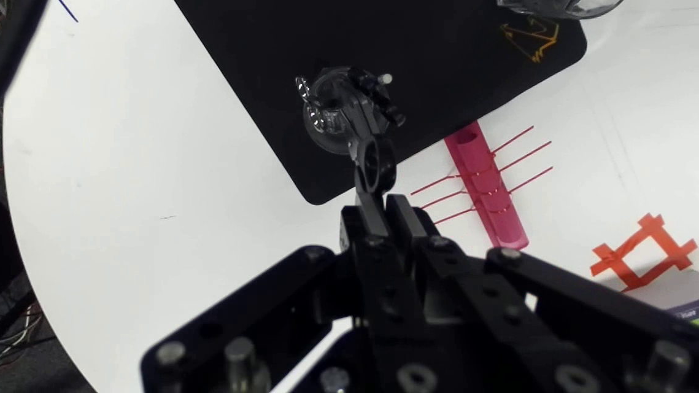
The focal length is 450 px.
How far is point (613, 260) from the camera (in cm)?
60.8
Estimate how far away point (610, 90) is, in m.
0.53
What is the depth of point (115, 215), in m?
0.56
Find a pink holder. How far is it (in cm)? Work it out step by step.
Location: (488, 186)
Endpoints: (470, 197), (504, 182)
Apparent size = √((504 - 470)² + (197 - 182)²) = 37 px
Actual size ≈ 4.4 cm
Depth = focal length · actual size / apparent size = 450 · 4.4 / 37 = 53.5 cm
